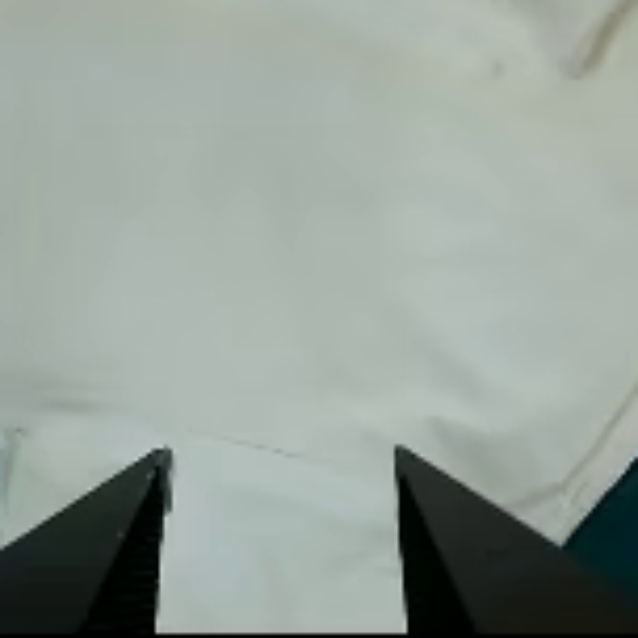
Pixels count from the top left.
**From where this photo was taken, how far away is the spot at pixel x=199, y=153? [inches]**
The spot at pixel x=199, y=153 sits about 13.4 inches away.

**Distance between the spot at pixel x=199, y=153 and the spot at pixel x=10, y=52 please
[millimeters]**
I'd say 85 millimeters.

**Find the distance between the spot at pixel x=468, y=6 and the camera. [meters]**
0.291 meters.

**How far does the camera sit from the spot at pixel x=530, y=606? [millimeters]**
Looks like 110 millimeters.

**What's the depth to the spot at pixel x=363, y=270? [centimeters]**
33.2 centimeters.

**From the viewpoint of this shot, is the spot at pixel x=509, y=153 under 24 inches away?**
yes

